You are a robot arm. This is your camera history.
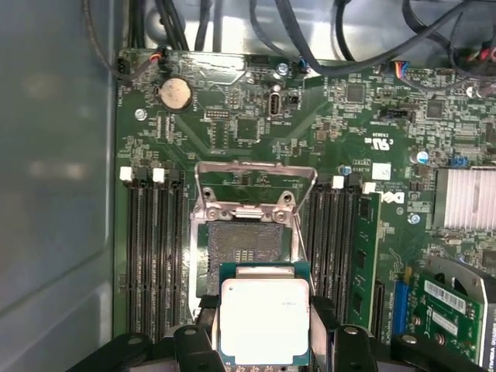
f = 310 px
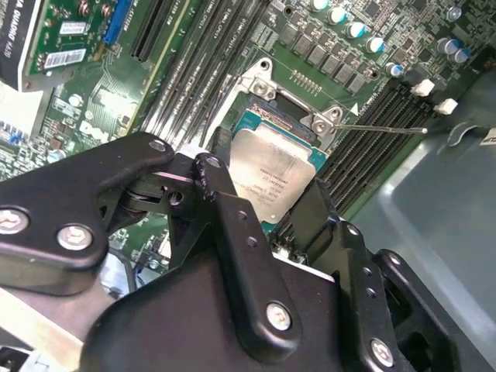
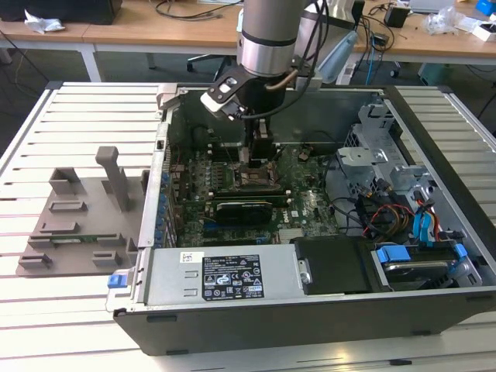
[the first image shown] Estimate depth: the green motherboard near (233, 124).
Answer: Estimated at 8.3 inches.
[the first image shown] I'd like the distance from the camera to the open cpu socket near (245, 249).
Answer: Roughly 8.4 inches.
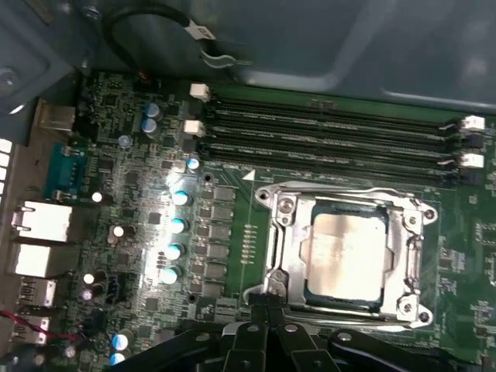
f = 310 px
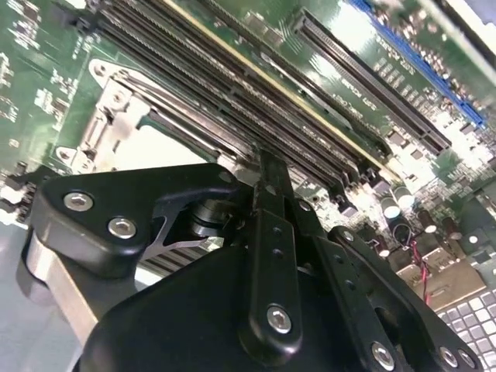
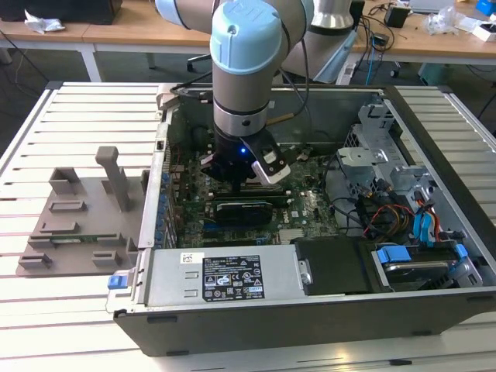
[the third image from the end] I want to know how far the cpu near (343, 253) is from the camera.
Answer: Roughly 6.4 inches from the viewpoint.
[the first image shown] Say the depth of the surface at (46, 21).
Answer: Roughly 5.2 inches from the viewpoint.
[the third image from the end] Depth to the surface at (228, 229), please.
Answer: Its depth is about 6.6 inches.
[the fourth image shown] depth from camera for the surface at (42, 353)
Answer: The depth is 6.0 inches.
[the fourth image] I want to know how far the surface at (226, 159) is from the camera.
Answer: 6.9 inches from the camera.
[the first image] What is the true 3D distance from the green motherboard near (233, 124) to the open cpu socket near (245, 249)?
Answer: 3.4 inches or so.
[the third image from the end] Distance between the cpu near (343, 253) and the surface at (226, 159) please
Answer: It's about 3.2 inches.
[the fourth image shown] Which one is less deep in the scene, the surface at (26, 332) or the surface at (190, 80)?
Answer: Pretty sure it's the surface at (26, 332).
